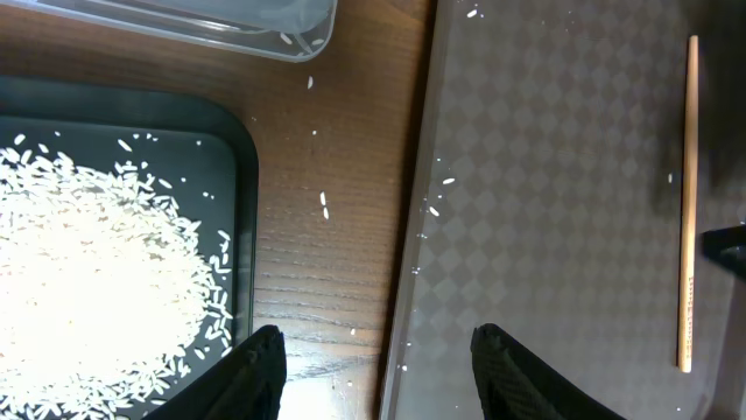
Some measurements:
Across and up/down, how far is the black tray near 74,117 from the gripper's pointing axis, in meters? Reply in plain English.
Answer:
To center the black tray near 74,117 on the tool axis, the gripper moves 0.128 m left and 0.038 m up.
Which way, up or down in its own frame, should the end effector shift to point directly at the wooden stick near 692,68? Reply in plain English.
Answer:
To aim directly at the wooden stick near 692,68, the end effector must shift, in its own frame, up.
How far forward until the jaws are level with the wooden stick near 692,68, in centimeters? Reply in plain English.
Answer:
In the gripper's forward direction, the gap from the tips to the wooden stick near 692,68 measures 20.9 cm.
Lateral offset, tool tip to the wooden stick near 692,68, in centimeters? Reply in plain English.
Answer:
Centering the tool tip on the wooden stick near 692,68 calls for a sideways translation of 22.2 cm right.
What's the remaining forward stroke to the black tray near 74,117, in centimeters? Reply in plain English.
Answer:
Ignoring sideways offset, the black tray near 74,117 is ahead of the fingertips along the tool axis by 9.0 cm.
